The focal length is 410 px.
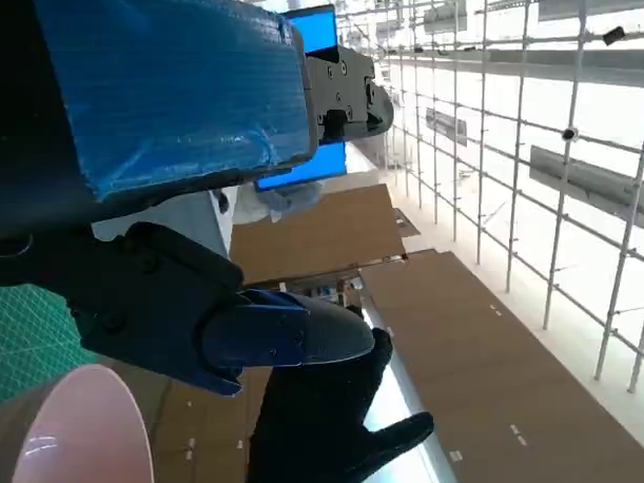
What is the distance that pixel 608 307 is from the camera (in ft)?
9.219

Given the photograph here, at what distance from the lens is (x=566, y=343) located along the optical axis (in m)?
2.853

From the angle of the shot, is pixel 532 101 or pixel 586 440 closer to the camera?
pixel 586 440

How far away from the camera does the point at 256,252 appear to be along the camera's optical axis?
361.7 centimetres

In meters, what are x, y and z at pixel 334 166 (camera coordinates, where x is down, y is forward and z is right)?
(-0.268, 1.473, 0.045)

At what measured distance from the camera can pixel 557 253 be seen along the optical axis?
10.606 ft

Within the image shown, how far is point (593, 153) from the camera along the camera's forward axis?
271.5cm

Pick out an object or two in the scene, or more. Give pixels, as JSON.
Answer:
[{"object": "dark glove", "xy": [327, 426]}]

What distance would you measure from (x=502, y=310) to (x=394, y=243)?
47.33 inches

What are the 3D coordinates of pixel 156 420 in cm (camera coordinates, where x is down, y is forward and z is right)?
(104.6, 240.2, -96.9)

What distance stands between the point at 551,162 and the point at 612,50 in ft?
2.889

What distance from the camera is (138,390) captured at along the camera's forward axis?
2200mm

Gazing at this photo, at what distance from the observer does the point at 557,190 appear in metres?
3.095

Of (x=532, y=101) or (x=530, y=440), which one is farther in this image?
(x=532, y=101)

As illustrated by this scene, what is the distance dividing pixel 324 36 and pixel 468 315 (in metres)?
2.394

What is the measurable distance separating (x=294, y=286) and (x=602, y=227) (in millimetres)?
2334

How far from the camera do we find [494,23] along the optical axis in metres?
3.381

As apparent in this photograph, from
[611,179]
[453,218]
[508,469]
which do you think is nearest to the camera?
[508,469]
